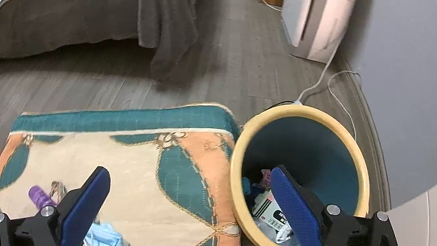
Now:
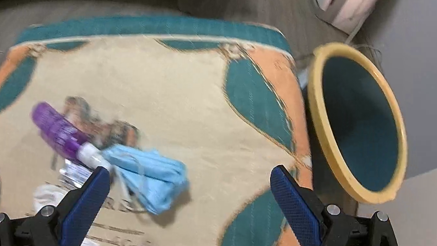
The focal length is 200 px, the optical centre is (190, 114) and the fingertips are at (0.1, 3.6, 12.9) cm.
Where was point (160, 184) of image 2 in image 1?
out of view
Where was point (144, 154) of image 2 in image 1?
[96, 226]
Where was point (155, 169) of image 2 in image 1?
[102, 236]
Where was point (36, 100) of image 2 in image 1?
[31, 182]
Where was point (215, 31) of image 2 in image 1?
[152, 123]
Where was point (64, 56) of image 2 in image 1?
[47, 147]
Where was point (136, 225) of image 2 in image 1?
out of view
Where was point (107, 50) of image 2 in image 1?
[76, 145]
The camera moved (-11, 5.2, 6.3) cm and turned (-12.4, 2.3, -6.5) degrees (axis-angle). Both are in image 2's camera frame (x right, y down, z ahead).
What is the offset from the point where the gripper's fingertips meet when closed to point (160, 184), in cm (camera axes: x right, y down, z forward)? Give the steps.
In image 1: out of view, so can't triangulate
Estimated depth ≈ 16.9 cm
Right of the camera ≈ -2.6 cm
Down from the camera ≈ 6.3 cm
Offset = (right, down, depth) − fingertips = (-2.6, 6.3, 16.9) − (0.1, 3.6, 12.9) = (-2.7, 2.7, 4.0) cm
Between the fingers? no
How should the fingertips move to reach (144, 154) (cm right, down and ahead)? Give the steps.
In image 1: (96, 226)
Lens distortion: too large to triangulate
Estimated depth ≈ 18.1 cm
Right of the camera ≈ -4.3 cm
Down from the camera ≈ 3.7 cm
Offset = (right, down, depth) − fingertips = (-4.3, 3.7, 18.1) − (0.1, 3.6, 12.9) = (-4.4, 0.1, 5.2) cm
Between the fingers? no
